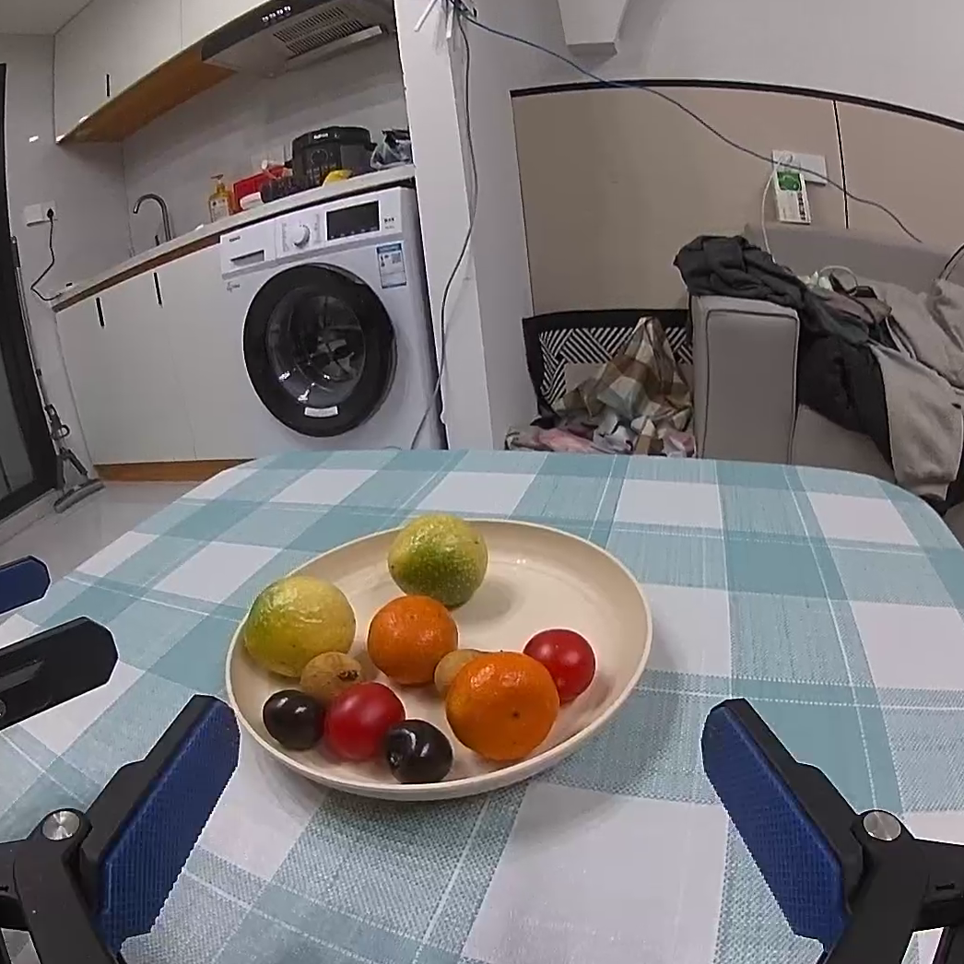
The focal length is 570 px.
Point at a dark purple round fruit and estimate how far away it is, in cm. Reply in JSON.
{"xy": [416, 749], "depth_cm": 18.9}
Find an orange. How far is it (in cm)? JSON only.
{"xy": [502, 699], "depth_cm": 19.2}
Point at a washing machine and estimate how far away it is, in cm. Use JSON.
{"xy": [323, 312], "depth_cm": 149.8}
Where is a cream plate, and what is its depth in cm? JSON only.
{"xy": [548, 579], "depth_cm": 30.8}
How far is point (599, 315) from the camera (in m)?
1.587
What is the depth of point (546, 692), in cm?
19.9
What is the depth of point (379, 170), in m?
1.213
